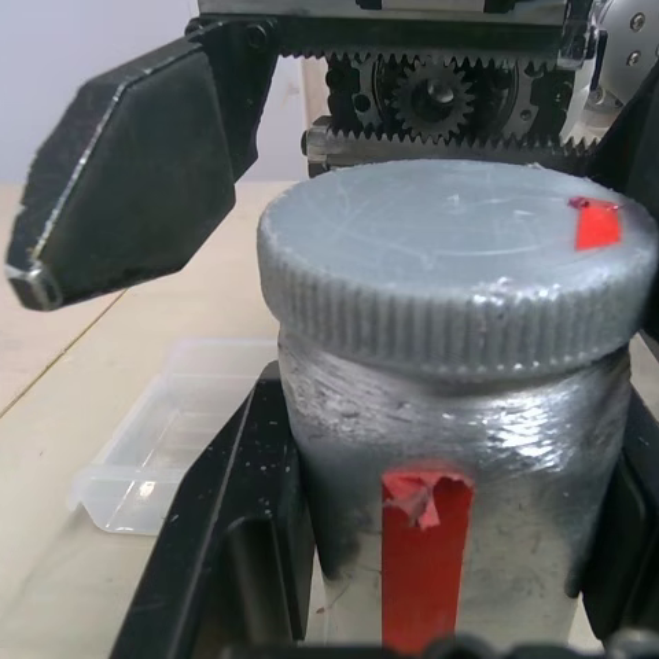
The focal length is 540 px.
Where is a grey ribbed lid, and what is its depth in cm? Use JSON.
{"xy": [426, 267], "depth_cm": 5.3}
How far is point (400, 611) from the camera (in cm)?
6.7
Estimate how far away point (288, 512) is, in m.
0.060
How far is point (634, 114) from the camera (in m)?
0.081
